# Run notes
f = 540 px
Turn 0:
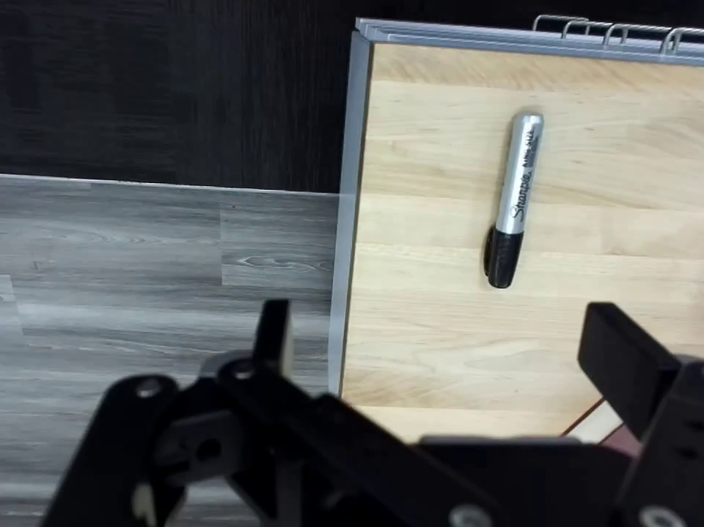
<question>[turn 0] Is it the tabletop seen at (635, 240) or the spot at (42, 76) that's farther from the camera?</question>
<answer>Probably the spot at (42, 76).</answer>
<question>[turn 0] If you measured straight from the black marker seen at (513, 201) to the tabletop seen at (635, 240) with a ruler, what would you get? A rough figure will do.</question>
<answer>My estimate is 124 mm.</answer>
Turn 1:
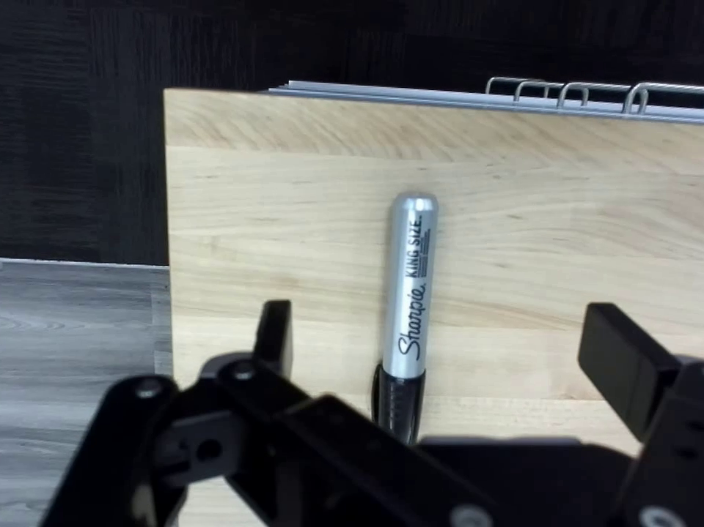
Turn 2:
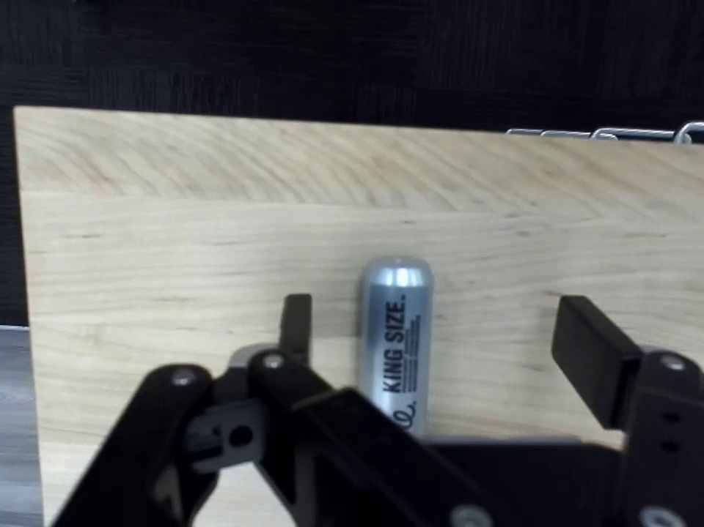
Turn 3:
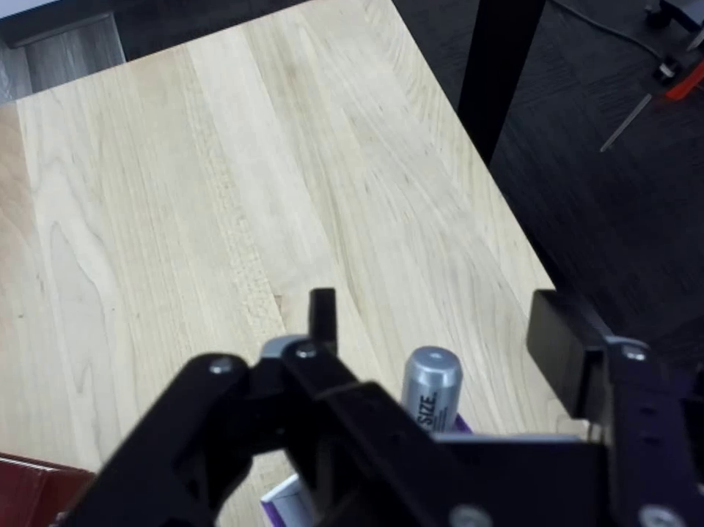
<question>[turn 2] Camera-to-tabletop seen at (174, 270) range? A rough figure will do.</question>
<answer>Estimated at 167 mm.</answer>
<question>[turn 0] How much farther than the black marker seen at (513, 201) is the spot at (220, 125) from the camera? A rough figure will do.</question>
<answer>813 mm, approximately.</answer>
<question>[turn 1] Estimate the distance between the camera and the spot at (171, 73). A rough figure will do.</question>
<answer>It's about 1014 mm away.</answer>
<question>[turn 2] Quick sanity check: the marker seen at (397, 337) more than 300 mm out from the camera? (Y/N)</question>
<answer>N.</answer>
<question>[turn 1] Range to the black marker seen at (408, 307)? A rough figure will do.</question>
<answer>Somewhere near 254 mm.</answer>
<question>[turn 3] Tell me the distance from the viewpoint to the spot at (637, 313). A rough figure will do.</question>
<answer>Roughly 1183 mm.</answer>
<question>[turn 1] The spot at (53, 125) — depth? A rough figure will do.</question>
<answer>It's 1022 mm away.</answer>
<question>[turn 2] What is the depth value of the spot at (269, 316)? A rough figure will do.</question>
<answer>The depth is 171 mm.</answer>
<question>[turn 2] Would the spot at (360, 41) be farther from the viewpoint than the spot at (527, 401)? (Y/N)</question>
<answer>Y.</answer>
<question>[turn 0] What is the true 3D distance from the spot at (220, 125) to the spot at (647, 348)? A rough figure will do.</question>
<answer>About 1199 mm apart.</answer>
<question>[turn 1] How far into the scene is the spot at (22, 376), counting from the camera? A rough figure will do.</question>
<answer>Around 1193 mm.</answer>
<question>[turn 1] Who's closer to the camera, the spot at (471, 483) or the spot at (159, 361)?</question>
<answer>The spot at (471, 483) is closer to the camera.</answer>
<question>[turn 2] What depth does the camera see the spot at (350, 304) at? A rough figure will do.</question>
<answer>I'd estimate 171 mm.</answer>
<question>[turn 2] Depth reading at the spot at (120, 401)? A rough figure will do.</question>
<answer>That's 176 mm.</answer>
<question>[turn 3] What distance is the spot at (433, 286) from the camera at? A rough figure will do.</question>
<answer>The depth is 309 mm.</answer>
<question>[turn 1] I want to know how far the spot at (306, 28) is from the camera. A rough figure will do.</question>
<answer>Maybe 1008 mm.</answer>
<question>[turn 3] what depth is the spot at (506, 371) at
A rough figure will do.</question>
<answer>I'd estimate 290 mm.</answer>
